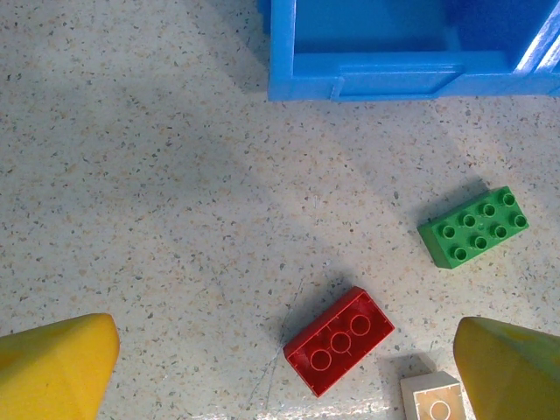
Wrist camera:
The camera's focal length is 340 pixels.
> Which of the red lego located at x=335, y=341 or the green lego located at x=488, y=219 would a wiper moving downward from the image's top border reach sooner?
the green lego
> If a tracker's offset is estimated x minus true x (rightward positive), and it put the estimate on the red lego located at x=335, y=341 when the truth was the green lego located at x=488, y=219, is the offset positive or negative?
negative
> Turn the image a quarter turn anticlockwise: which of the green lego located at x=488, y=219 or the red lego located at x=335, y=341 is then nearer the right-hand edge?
the red lego
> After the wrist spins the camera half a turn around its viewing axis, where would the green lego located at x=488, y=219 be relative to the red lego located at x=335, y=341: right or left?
left
